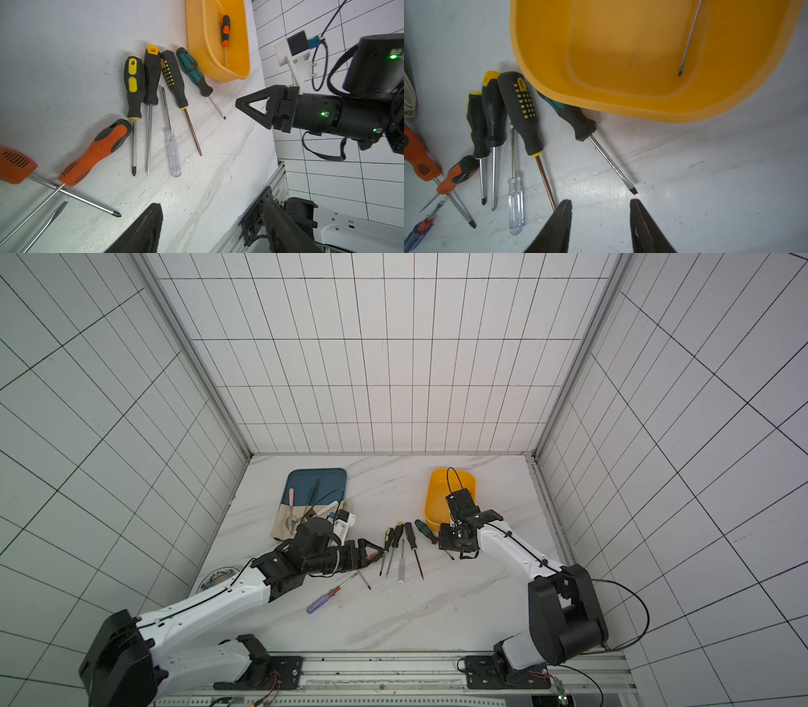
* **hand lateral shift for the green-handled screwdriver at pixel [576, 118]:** Left 26 millimetres.
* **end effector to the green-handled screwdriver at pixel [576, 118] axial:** 68 millimetres.
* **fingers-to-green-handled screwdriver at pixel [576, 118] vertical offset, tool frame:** Up 31 millimetres.
